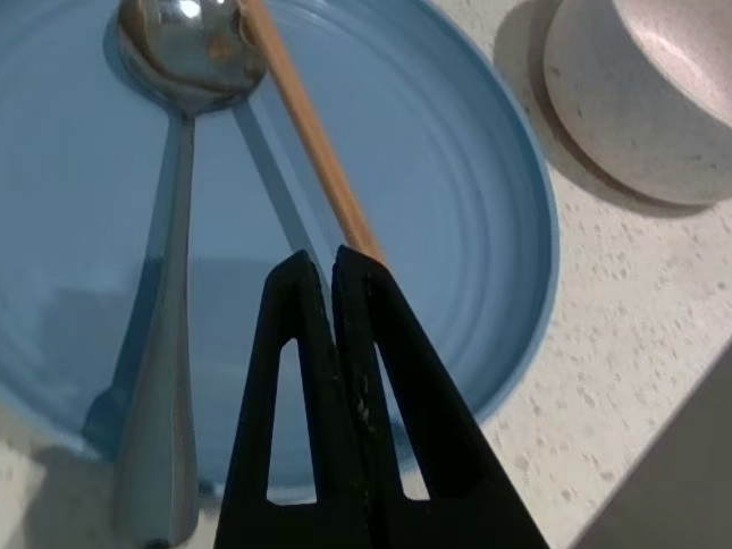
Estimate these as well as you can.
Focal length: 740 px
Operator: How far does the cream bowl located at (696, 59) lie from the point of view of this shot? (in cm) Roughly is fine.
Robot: 35
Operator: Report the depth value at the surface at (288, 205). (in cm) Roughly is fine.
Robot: 24
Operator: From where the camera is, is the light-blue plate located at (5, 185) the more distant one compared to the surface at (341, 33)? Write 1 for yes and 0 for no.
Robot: 0
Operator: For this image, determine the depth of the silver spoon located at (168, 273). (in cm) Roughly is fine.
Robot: 21
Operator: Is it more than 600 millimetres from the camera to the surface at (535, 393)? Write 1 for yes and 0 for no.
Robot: 0
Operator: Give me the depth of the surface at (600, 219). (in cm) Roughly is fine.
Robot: 30
